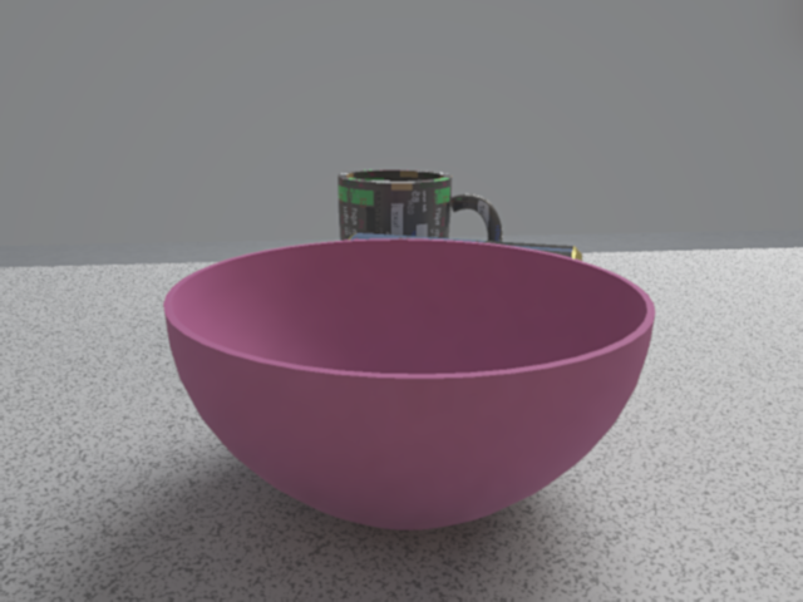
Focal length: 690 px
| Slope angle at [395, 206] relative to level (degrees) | 89 |
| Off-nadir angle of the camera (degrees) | 73 |
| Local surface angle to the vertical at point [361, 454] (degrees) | 19 |
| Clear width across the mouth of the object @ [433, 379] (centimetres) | 15.7 |
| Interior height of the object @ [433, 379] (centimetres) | 7.1 |
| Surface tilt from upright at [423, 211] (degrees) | 1 |
